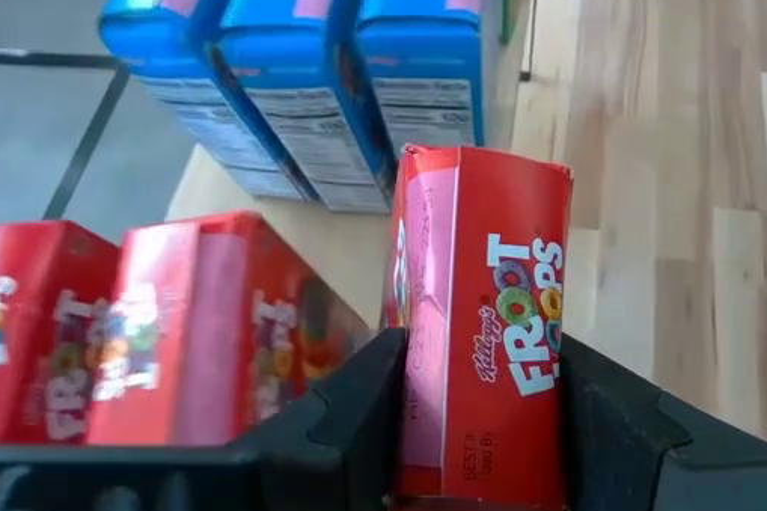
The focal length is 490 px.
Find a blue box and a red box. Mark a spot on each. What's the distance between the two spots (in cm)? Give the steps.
Blue box: pixel (160, 23), depth: about 17.0 cm
Red box: pixel (481, 211), depth: about 9.3 cm
Offset in the image plane: about 12.9 cm
Depth offset = 17.0 - 9.3 = 7.7 cm
Distance = sqrt(offset in the image plane^2 + depth offset^2) = sqrt(12.9^2 + 7.7^2) = 15.0 cm
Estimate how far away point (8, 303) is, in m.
0.135
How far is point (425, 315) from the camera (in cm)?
8.9
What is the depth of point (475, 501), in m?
0.081
